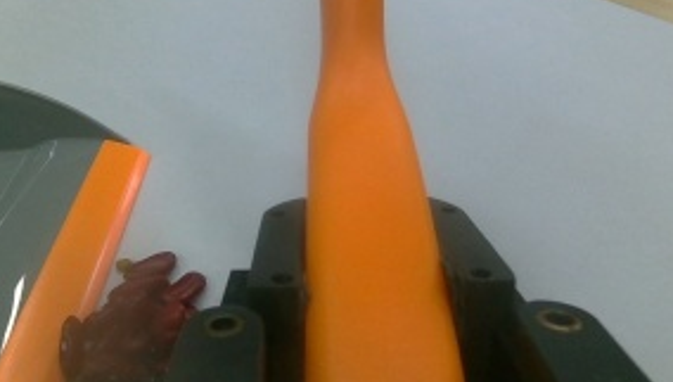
Estimate the camera's range to the handle. Measure in centimetres. Tell me briefly. Write missing for anything that's not in the picture. The handle sits about 8.3 centimetres away.
What's the depth to point (292, 323)? Measure in centimetres. Tell me briefly. It's 7.8 centimetres away.
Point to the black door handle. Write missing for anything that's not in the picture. missing
Which is closer to where the photo was taken from, point (55, 174) or point (489, 262)? Tell me briefly. Point (489, 262).
